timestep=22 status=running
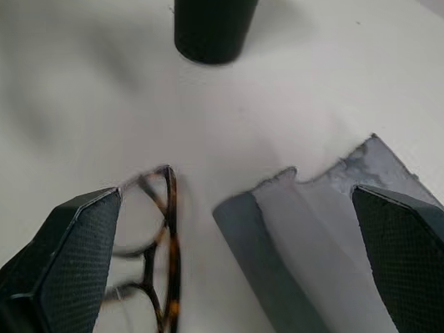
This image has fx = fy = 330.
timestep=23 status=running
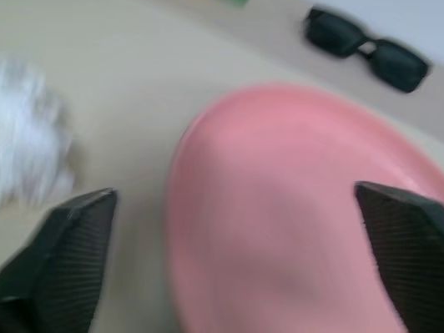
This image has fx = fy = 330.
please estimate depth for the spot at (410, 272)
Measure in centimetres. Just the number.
8
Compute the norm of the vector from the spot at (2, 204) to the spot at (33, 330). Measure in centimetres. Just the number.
10
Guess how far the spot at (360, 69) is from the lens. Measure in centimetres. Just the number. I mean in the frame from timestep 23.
38
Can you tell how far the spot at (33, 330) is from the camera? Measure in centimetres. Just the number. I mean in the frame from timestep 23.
6
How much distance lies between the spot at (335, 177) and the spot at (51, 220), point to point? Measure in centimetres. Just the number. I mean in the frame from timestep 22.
19
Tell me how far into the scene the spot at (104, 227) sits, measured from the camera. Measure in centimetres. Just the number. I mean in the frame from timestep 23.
9
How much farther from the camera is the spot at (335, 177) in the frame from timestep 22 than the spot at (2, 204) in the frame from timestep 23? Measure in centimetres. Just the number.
9
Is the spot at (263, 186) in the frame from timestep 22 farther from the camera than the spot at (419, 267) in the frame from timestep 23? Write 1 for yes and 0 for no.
1
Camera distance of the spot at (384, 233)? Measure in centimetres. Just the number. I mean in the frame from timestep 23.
9
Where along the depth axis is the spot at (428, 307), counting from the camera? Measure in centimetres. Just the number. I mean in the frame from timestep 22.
7
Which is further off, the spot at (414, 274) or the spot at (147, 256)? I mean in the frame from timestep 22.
spot at (147, 256)
